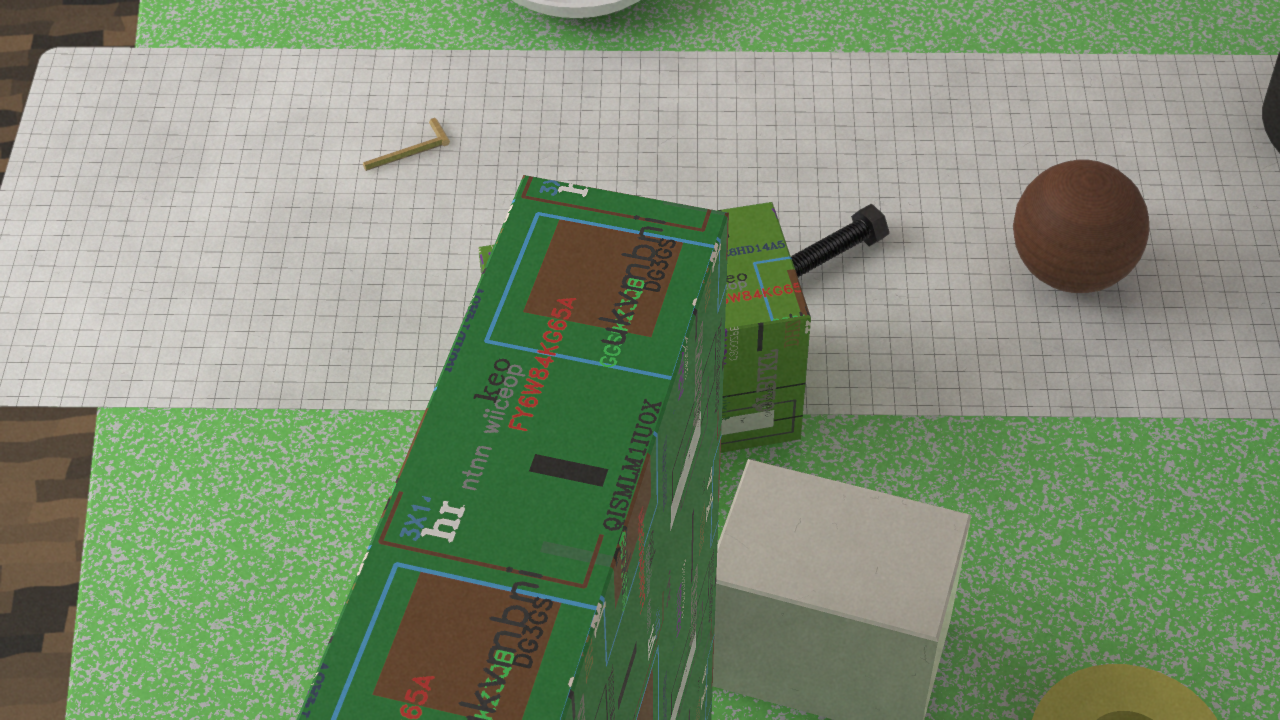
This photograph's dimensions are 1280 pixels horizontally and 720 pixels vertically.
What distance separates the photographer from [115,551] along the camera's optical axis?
0.804 metres

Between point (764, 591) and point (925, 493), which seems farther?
point (925, 493)

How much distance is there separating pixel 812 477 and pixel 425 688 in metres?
0.318

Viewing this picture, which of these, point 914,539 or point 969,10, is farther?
point 969,10

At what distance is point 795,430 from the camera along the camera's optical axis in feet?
2.719

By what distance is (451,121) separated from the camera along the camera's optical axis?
37.57 inches

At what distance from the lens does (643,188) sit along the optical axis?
0.926 metres

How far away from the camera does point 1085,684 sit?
741 millimetres

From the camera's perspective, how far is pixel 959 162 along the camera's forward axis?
93.4 cm

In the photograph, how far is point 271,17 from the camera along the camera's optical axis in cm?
100.2

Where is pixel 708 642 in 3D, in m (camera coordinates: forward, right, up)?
(0.671, 0.022, -0.093)

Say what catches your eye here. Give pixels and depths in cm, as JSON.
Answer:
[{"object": "hex key", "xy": [411, 149], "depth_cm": 93.7}, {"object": "block", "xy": [833, 595], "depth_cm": 70.3}]

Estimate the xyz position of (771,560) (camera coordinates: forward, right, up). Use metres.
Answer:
(0.712, 0.046, -0.070)

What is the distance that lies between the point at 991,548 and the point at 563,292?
1.132ft

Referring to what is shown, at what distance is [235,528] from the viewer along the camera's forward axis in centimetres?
81.1

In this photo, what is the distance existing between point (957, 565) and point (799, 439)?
0.448ft

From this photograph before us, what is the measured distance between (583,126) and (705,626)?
358mm
